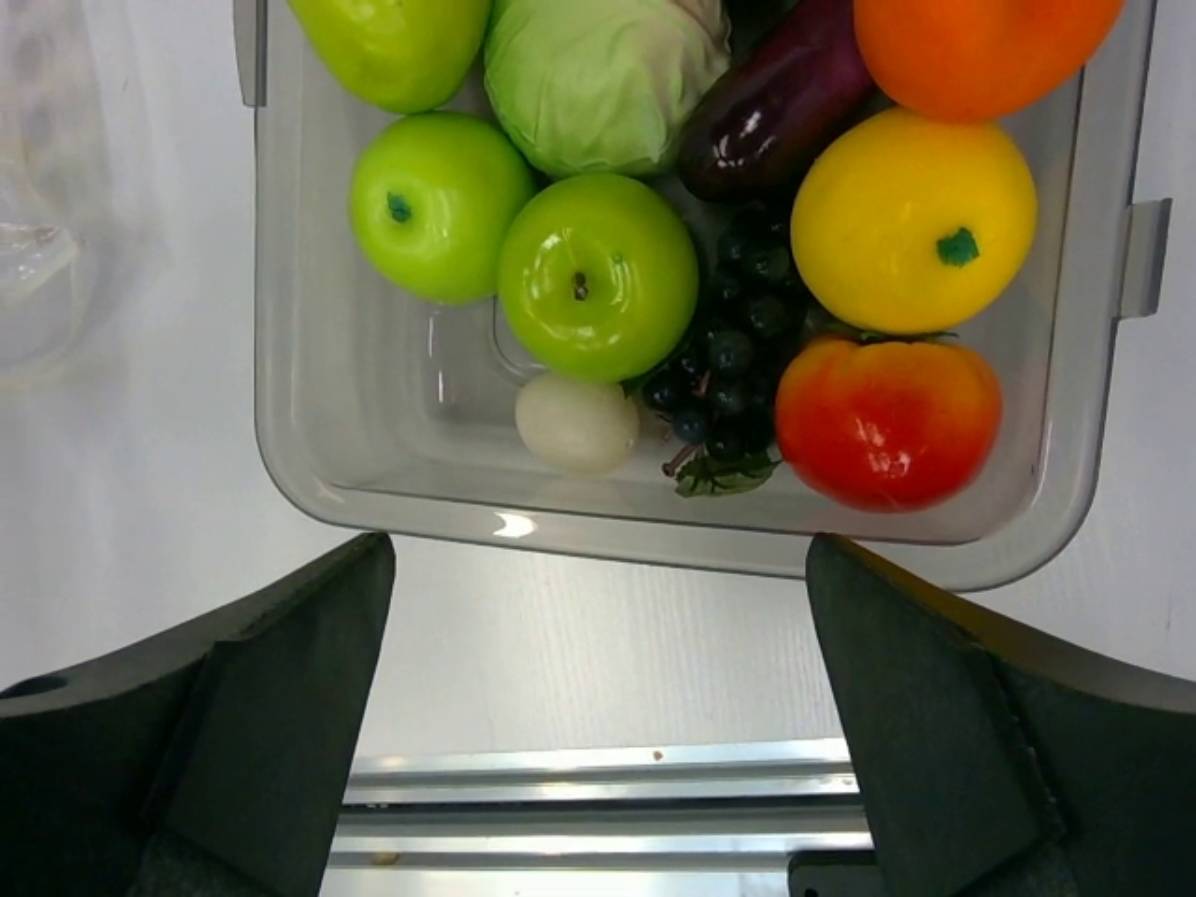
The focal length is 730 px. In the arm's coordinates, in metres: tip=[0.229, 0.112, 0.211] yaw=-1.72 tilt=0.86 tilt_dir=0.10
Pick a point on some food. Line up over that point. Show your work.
Food: pixel (441, 185)
Where the gripper would land: (706, 489)
Error right in the picture ≈ -0.097 m
Error up in the picture ≈ 0.119 m
Picture right, in the arm's axes = (cos(yaw), sin(yaw)) = (cos(-1.72), sin(-1.72)) = (-0.149, -0.989)
Picture up, in the arm's axes = (-sin(yaw), cos(yaw)) = (0.989, -0.149)
Move = error right * picture right + error up * picture up = -0.097 * (-0.149, -0.989) + 0.119 * (0.989, -0.149) = (0.132, 0.078) m
Target = tip + move = (0.229, 0.112) + (0.132, 0.078) = (0.361, 0.190) m
Distance to move = sqrt(0.132^2 + 0.078^2) = 0.153 m
Already lined up (within 0.02 m)? 0.153 >= 0.02, so no
